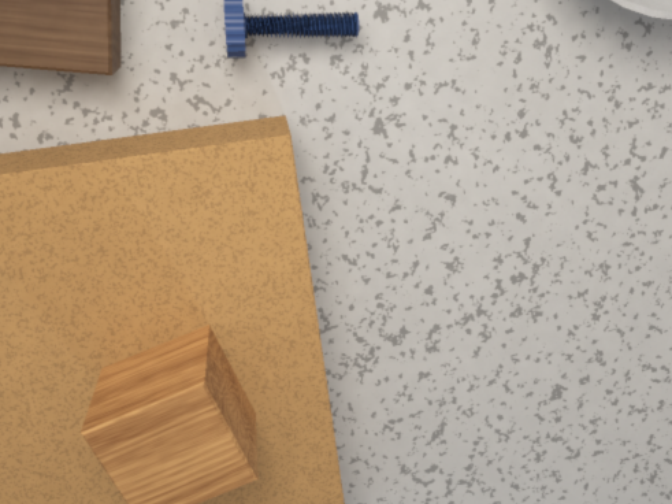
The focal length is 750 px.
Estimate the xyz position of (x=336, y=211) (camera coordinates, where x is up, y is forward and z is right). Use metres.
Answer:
(0.022, 0.403, 0.000)

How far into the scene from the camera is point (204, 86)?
1.220 feet

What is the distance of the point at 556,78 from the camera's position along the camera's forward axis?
1.280 feet

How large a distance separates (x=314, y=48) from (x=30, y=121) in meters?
0.141

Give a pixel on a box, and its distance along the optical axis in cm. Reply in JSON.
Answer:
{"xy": [110, 292], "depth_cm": 35.6}

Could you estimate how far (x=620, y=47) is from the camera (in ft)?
1.273

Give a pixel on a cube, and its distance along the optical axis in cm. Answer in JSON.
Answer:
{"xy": [173, 426], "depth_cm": 32.2}

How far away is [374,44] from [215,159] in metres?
0.102

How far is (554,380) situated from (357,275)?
146 millimetres

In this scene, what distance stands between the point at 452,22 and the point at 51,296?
0.765ft

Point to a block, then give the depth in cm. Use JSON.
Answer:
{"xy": [26, 3], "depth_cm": 32.2}

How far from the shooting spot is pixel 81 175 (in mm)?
335

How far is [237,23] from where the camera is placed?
0.336m

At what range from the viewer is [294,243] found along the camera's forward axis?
14.07 inches

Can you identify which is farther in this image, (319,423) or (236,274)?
(319,423)

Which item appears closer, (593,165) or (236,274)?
(236,274)

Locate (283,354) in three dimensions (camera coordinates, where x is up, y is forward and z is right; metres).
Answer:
(-0.051, 0.378, -0.026)

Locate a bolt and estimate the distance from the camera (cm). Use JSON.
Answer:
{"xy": [281, 25], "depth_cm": 34.7}

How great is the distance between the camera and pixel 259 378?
1.252 ft

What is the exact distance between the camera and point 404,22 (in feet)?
1.218
